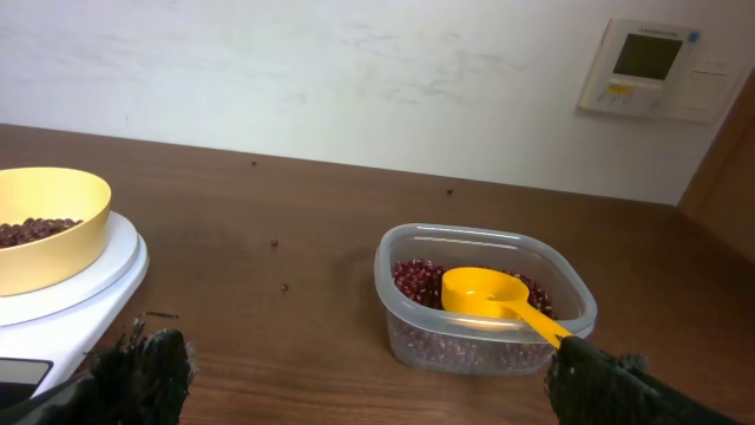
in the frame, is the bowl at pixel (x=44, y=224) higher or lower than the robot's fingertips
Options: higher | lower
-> higher
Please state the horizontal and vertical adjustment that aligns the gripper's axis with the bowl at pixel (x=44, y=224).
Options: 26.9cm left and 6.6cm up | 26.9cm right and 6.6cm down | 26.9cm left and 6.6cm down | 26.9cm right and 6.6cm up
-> 26.9cm left and 6.6cm down
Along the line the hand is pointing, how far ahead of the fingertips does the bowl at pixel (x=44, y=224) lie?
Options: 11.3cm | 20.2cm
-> 20.2cm
